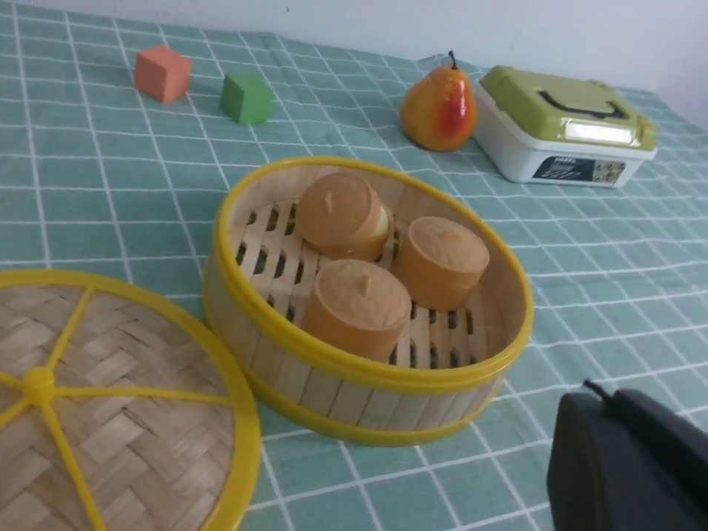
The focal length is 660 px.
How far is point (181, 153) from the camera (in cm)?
56.3
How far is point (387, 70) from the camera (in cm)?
86.7
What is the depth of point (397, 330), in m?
0.386
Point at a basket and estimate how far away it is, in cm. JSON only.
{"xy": [398, 403], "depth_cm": 36.9}
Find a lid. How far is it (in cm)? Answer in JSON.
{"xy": [565, 109], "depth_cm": 71.1}
